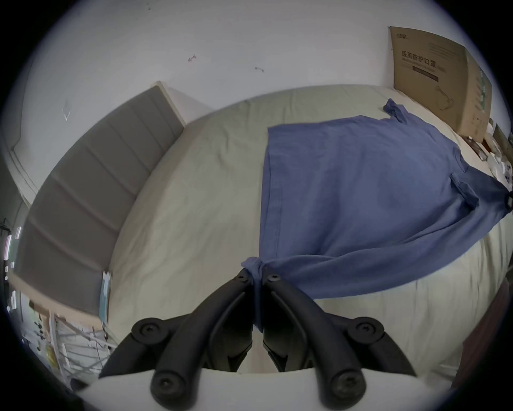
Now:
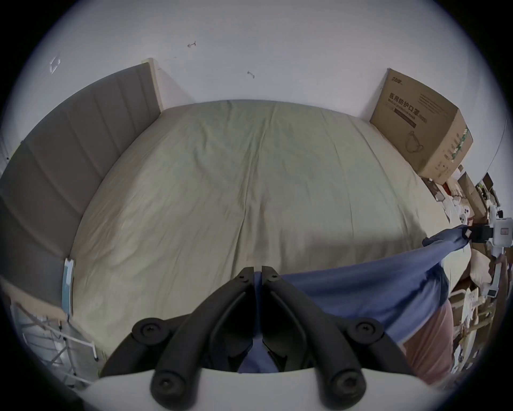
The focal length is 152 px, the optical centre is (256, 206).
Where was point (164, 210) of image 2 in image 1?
[192, 213]
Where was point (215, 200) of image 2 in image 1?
[241, 194]
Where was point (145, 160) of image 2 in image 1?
[173, 171]
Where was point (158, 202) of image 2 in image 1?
[186, 207]
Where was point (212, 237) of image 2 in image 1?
[239, 233]
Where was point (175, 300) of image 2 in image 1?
hidden
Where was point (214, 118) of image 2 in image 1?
[234, 119]
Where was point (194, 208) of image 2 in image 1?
[221, 206]
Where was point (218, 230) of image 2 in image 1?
[245, 225]
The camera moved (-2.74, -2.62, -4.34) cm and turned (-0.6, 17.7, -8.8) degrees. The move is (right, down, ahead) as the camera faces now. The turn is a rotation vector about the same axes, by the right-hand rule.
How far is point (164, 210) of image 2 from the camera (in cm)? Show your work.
In image 1: (192, 213)
Lens distortion: too large to triangulate
Depth ≈ 30.7 cm
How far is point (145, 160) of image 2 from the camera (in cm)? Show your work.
In image 1: (173, 171)
Lens distortion: too large to triangulate
Depth ≈ 41.4 cm
